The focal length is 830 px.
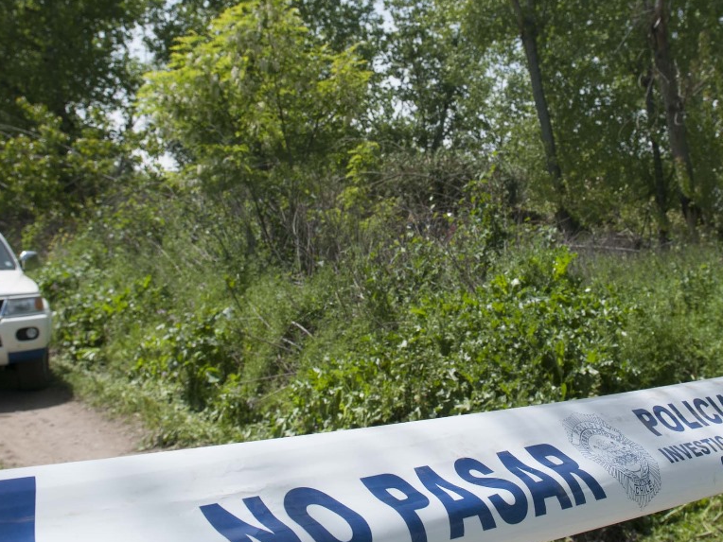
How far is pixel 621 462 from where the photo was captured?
9.41 feet

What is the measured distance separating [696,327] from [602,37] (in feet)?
66.4

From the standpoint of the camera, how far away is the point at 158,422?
294 inches

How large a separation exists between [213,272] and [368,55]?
969 inches

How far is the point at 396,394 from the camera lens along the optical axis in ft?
19.3

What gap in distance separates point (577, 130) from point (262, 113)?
17434 mm

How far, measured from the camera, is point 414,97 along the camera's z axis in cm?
3594

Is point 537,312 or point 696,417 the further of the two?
point 537,312

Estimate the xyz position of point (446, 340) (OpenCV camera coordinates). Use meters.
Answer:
(0.65, 0.52, 6.31)

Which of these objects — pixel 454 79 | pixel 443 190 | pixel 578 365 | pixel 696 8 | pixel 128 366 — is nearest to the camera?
pixel 578 365

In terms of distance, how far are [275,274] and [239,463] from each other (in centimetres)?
729

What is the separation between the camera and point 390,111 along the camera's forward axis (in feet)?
108

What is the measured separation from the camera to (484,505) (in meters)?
2.48

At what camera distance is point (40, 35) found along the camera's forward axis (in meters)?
30.2

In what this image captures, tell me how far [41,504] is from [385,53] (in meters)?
34.9

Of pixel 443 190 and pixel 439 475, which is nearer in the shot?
pixel 439 475

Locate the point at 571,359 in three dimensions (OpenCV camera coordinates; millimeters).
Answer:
(1443, 611, 5626)

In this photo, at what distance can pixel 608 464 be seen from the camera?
2.84 metres

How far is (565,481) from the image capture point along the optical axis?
8.82 ft

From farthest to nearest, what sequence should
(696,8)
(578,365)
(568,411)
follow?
(696,8)
(578,365)
(568,411)

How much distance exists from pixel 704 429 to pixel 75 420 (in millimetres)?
6539

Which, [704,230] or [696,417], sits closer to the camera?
[696,417]

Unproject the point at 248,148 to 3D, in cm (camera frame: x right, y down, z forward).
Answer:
(-152, -168, 1133)
